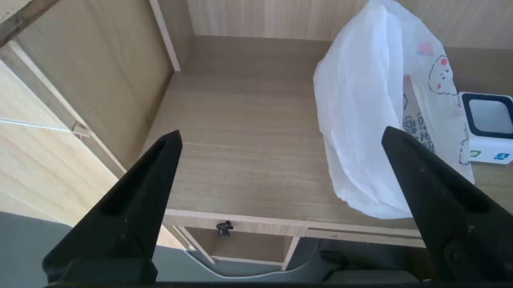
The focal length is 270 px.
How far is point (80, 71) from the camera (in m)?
0.37
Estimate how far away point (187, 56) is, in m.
0.64
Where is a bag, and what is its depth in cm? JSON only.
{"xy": [383, 84], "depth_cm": 33.9}
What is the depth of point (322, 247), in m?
1.08
